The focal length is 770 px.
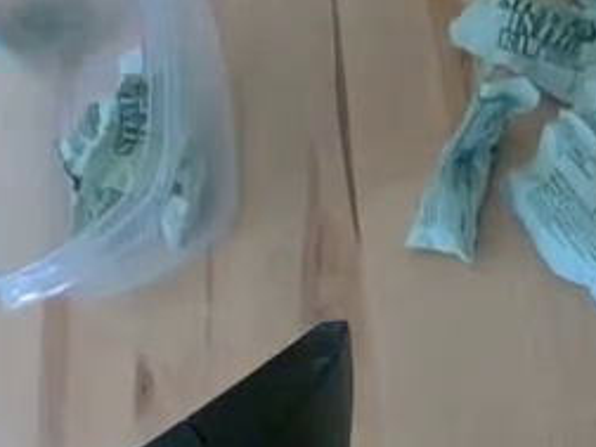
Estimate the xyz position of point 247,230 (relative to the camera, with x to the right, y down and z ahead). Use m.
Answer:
(-0.015, 0.002, 0.250)

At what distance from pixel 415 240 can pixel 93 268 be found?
93 millimetres

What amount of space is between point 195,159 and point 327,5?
0.246 feet

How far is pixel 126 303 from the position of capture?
269 mm

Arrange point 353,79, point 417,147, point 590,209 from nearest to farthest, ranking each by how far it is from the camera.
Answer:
point 590,209
point 417,147
point 353,79

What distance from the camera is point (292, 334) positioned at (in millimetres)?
229

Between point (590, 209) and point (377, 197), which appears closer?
point (590, 209)

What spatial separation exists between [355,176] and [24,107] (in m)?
0.164

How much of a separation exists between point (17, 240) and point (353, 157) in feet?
0.473

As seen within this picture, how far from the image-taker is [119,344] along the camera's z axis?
266 millimetres

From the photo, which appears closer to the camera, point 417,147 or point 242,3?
point 417,147

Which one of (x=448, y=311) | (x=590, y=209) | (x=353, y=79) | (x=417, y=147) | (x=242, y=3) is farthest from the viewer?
(x=242, y=3)

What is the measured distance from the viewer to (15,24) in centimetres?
35.5

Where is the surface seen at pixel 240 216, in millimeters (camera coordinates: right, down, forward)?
(-17, -2, 254)

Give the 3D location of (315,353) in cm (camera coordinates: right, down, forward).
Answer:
(0.3, 1.6, 9.5)

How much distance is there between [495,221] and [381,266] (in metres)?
0.036

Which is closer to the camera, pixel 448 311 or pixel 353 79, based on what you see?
pixel 448 311

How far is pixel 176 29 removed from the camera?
0.235m

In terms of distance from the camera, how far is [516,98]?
19.5 cm

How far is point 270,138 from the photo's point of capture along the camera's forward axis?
0.257 metres

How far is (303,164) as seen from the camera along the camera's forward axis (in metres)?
0.245

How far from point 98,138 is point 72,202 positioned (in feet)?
0.116

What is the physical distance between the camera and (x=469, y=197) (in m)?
0.203
